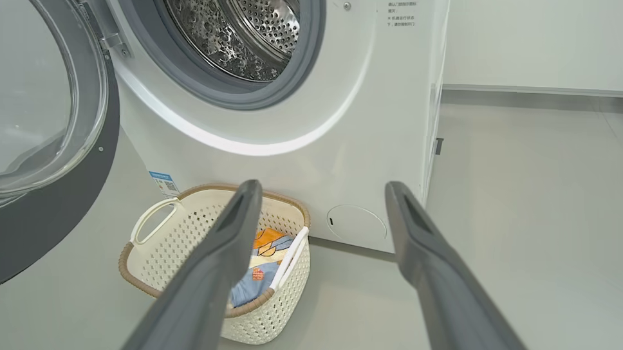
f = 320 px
Q: What's the depth to the small blue sticker at [165, 182]? In cm, please.
A: 68.3cm
Q: How much distance separates the camera from the spot at [96, 261]? In cm, please.
A: 69.4cm
Q: Which is the more distant of the spot at [552, 18] and the spot at [342, 235]?
A: the spot at [552, 18]
Q: Could you estimate how far the spot at [486, 48] is from the camera? In cm, please.
A: 86.5cm
Q: What's the length of the vector from the spot at [96, 261] to the small blue sticker at [165, 182]? In cm, please.
A: 24.5cm
Q: Need depth of the spot at [94, 3] from the camera. In cm, please.
A: 45.4cm
Q: How much distance separates the camera from the spot at [210, 115]? In cm, please.
A: 53.6cm
